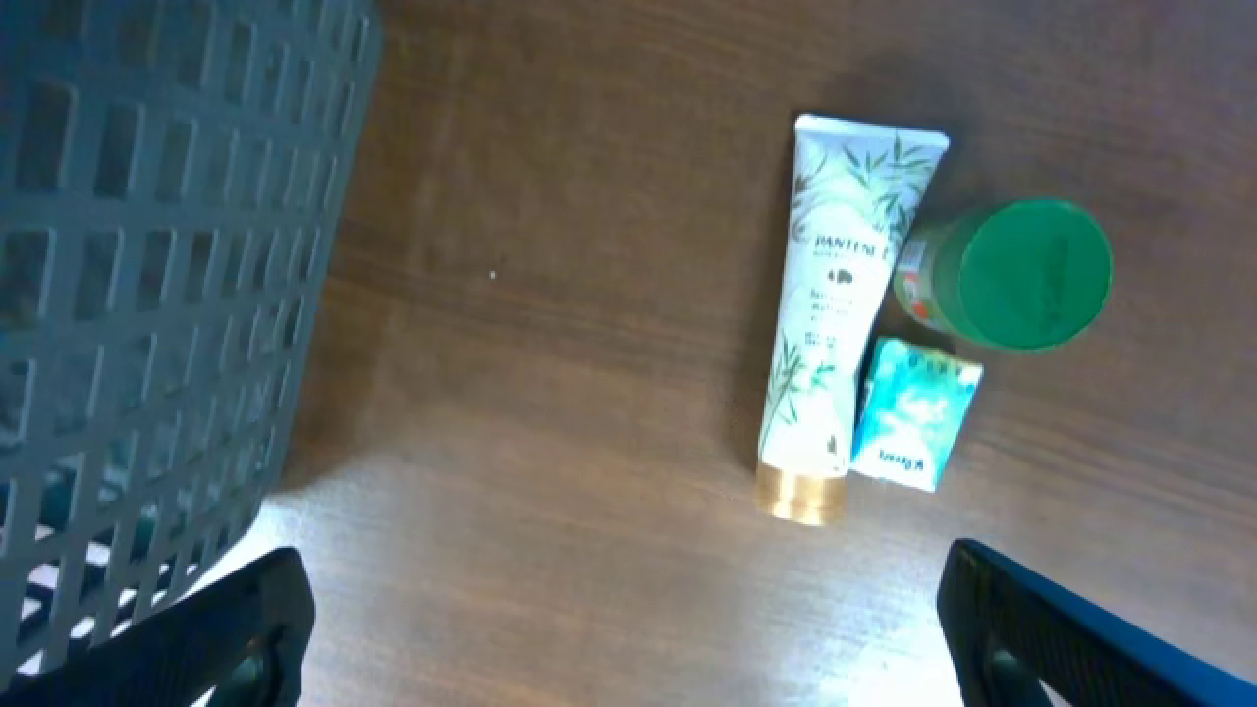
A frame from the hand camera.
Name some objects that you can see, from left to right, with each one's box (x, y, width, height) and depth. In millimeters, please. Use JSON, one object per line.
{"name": "gray plastic basket", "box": [0, 0, 381, 689], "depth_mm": 203}
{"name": "white Pantene tube", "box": [756, 114, 193, 410], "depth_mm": 323}
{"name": "blue small packet", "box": [852, 338, 130, 155], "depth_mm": 336}
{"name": "green cylindrical container", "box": [892, 200, 222, 152], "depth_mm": 273}

